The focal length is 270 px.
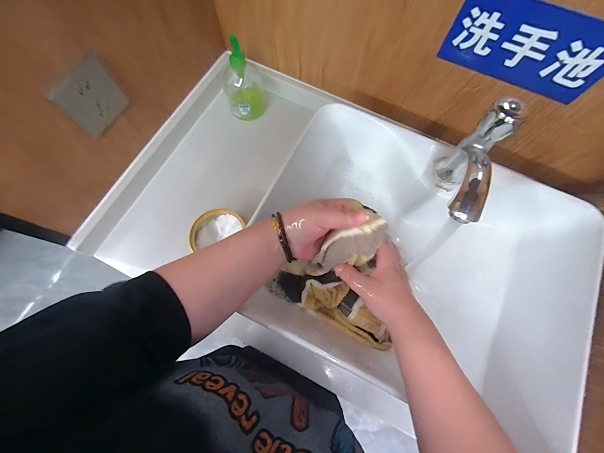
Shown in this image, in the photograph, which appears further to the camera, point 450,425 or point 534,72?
point 534,72

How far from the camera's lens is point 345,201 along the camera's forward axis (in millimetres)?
329

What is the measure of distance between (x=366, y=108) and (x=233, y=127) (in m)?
0.292

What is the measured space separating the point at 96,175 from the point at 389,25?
546 mm

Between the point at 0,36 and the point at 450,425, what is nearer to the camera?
the point at 450,425

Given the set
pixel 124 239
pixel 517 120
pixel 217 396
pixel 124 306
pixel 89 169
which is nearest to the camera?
pixel 217 396

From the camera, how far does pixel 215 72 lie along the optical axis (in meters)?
0.581

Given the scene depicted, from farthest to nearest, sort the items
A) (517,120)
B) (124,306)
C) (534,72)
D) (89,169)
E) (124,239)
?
(124,239) → (89,169) → (534,72) → (517,120) → (124,306)

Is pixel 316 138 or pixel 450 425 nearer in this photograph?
pixel 450 425

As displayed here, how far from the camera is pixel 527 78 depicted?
1.236 ft

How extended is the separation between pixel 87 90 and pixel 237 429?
1.517 ft

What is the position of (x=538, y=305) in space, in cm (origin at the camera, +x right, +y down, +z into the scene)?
(36.0, 12.0, 40.3)

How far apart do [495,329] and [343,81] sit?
523 mm

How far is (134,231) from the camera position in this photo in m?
0.525

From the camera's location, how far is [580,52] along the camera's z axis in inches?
12.92

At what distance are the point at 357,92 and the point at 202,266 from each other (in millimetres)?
459

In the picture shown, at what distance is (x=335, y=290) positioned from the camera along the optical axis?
42.3cm

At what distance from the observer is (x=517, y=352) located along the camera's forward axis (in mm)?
398

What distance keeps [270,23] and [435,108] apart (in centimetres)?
34.7

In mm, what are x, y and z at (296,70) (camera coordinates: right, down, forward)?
(-12, -331, 562)

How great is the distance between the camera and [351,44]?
18.02 inches

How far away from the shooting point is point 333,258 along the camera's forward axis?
328 millimetres

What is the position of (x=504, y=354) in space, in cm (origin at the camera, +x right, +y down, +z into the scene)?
(31.3, 19.8, 40.9)
